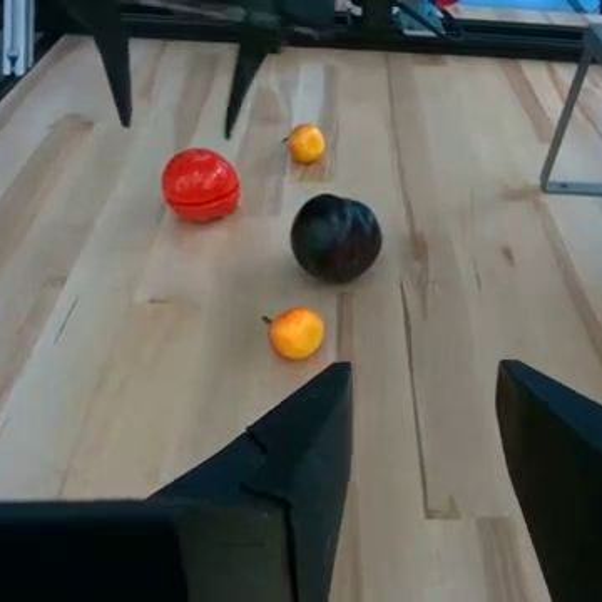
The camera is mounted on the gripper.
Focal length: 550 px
### A stop to keep the small orange fruit at x=296, y=326 from being dragged toward the gripper should go on which side of the small orange fruit at x=296, y=326, left or right, in the camera's view? Answer in JSON.
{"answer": "right"}

### If the gripper must move toward the dark ball at x=333, y=228, should it shift right or left in the camera image? Answer in JSON.
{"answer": "left"}

### Scanning upward from the bottom edge of the image, which of the dark ball at x=333, y=228 or the small orange fruit at x=296, y=326 do you hit last? Answer in JSON.
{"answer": "the dark ball"}

### If a horizontal line swept down the image from its top edge, which would it touch first, the small orange fruit at x=296, y=326 or the dark ball at x=333, y=228? Answer in JSON.
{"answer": "the dark ball"}

